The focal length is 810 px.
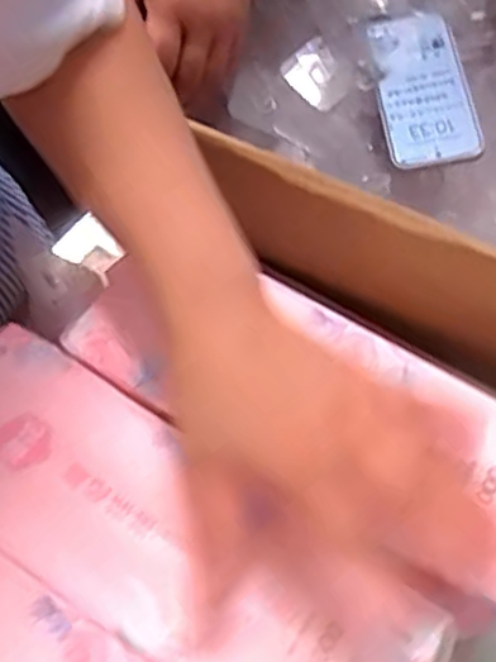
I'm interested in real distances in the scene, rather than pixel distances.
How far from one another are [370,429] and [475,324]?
8.31 inches

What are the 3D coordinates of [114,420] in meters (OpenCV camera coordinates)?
(-0.062, 0.042, 0.394)

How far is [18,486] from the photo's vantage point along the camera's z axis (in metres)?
0.384

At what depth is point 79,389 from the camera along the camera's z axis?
403 mm

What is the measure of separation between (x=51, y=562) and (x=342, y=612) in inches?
5.07

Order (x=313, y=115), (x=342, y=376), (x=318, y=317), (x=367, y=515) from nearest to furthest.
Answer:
1. (x=367, y=515)
2. (x=342, y=376)
3. (x=318, y=317)
4. (x=313, y=115)

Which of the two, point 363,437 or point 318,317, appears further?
point 318,317

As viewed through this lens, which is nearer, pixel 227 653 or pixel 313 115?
pixel 227 653

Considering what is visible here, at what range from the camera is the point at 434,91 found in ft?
2.181

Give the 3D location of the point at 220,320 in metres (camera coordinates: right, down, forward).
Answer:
(-0.011, -0.005, 0.343)

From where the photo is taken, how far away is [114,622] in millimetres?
356

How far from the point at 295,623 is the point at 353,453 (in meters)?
0.080

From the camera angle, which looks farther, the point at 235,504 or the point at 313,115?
the point at 313,115

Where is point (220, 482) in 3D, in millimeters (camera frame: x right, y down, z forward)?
(-11, 63, 340)

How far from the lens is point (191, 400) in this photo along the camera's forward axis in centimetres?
34.6

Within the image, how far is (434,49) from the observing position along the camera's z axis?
26.73 inches

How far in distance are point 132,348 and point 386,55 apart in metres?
0.413

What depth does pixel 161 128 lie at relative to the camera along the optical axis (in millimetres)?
374

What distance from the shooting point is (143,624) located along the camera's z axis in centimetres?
35.5

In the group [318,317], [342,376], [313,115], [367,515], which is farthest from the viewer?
[313,115]

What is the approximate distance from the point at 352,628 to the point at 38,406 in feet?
0.584

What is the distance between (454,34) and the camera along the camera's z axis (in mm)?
691

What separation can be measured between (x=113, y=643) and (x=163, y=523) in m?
0.053
